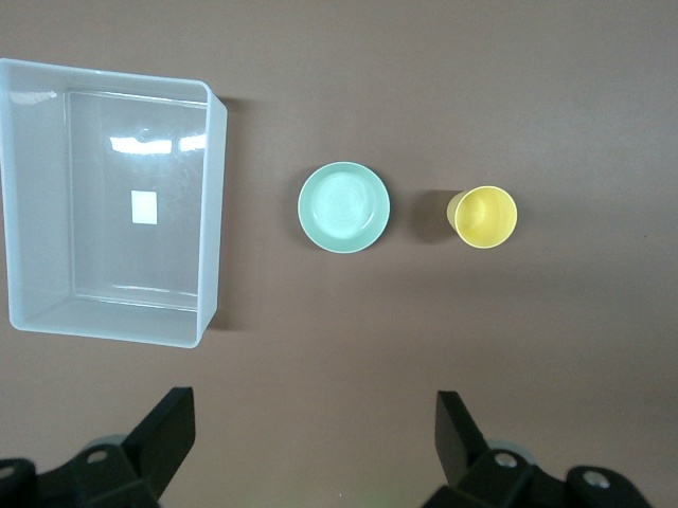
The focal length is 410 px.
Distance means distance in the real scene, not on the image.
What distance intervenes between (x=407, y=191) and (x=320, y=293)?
194mm

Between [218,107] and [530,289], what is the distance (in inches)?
19.62

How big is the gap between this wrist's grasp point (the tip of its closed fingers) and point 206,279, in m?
0.409

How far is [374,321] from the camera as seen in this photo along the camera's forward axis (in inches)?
24.22

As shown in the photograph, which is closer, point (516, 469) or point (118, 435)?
point (516, 469)

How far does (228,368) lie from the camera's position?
0.632 m

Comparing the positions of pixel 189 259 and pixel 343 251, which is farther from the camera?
pixel 189 259

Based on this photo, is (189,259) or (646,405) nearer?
(189,259)

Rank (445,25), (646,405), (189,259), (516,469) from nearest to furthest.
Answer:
(516,469) → (445,25) → (189,259) → (646,405)

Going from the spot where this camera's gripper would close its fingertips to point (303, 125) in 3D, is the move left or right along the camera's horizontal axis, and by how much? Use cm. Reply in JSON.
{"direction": "left", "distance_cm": 4.3}

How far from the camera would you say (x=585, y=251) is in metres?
0.592

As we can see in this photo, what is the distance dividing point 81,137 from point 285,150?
0.284m

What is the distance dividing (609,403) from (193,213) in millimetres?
700

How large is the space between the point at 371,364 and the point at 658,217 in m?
0.466

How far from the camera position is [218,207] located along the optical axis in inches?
22.22

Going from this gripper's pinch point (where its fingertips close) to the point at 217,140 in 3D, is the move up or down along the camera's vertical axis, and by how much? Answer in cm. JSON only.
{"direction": "up", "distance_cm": 21.4}

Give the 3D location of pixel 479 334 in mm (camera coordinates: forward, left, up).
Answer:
(618, -207, -115)

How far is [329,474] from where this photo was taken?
0.669 meters

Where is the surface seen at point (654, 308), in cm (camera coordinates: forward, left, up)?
(60.8, -46.6, -7.5)

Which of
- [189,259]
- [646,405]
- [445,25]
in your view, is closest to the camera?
[445,25]

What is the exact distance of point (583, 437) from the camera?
653mm

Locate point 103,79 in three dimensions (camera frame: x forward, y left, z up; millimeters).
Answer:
(481, 283, 212)

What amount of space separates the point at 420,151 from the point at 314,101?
0.525 ft

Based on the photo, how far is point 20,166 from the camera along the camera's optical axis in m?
0.499

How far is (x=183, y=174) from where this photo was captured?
0.573 metres

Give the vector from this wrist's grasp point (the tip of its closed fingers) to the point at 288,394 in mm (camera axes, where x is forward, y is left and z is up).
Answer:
(476, 73, -150)

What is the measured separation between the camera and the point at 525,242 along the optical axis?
0.590 metres
